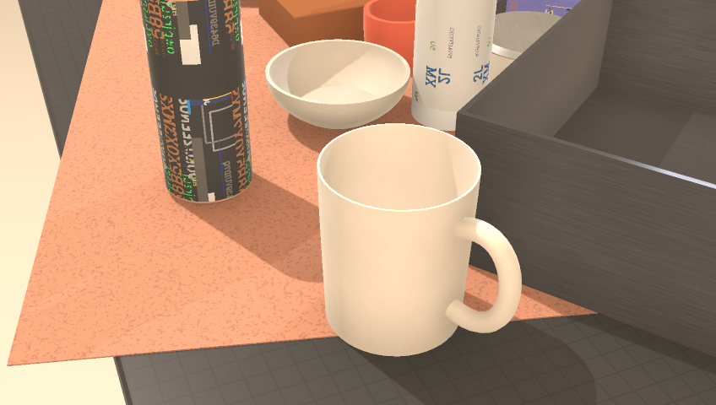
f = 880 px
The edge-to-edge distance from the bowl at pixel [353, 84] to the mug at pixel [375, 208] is 12.1 centimetres.
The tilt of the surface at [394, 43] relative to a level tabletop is 87 deg.
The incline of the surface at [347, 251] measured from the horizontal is 88 deg.
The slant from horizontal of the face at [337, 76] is 43 deg.
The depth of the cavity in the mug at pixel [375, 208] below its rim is 8.5 centimetres.
